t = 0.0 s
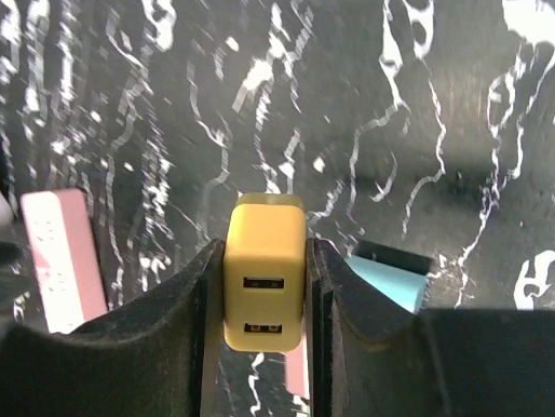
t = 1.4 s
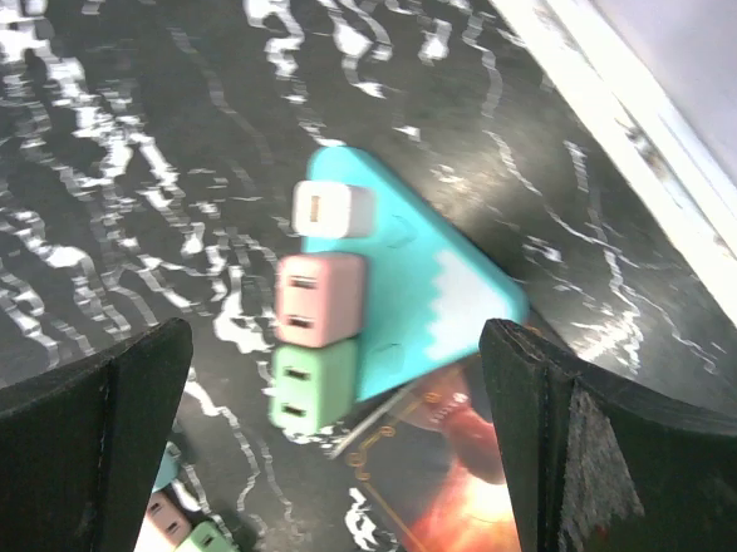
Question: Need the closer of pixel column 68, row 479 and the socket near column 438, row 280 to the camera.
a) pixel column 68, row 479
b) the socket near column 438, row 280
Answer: a

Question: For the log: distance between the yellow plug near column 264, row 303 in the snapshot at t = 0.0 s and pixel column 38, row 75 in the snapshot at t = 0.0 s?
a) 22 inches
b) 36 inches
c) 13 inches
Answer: c

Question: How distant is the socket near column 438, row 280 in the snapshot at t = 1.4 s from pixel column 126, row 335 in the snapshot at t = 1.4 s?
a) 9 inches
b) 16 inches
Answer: a

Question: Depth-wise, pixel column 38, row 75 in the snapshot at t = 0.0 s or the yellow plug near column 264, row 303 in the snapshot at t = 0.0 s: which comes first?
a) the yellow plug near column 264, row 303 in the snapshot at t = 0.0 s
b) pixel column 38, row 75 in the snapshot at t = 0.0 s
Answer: a

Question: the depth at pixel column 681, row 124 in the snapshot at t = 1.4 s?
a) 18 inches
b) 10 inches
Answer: b

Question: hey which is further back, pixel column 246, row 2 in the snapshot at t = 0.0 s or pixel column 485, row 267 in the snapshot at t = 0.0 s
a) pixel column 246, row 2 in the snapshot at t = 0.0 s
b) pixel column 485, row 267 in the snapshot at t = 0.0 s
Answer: a

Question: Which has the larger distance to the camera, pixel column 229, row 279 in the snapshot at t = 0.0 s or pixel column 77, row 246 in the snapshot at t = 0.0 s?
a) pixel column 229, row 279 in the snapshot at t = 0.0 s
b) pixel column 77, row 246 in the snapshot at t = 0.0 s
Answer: b

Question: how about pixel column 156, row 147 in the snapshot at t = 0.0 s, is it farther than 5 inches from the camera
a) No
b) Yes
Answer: b

